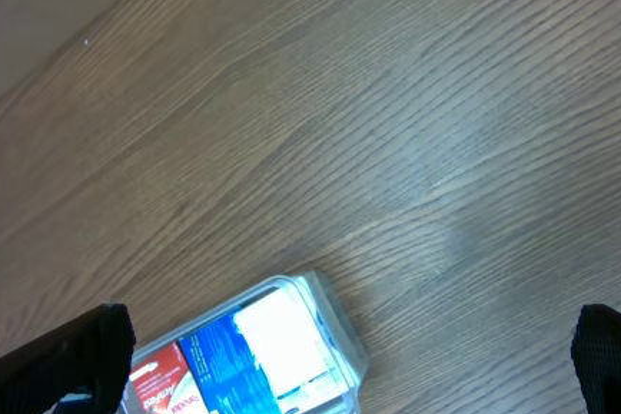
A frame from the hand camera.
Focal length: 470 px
The up/down offset of the container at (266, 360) from the tool axis, in the gripper's own frame, is 27.9 cm down.
The forward distance from the fingertips along the gripper's pointing direction to the container is 24.4 cm.
With respect to the gripper tips, the lateral displacement of the container is 7.6 cm to the left.
